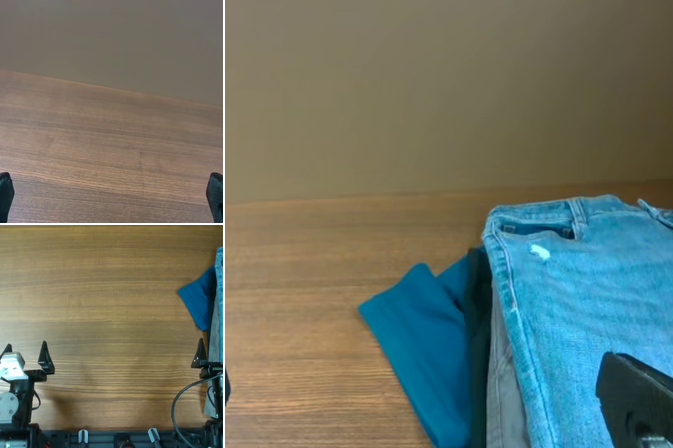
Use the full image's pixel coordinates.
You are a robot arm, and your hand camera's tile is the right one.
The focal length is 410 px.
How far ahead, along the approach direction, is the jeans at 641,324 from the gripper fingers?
Projected onto the approach axis, the distance from the fingertips to the jeans at 641,324 comes to 172 millimetres.

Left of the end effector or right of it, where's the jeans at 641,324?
Relative to my fingers, the jeans at 641,324 is on my right.

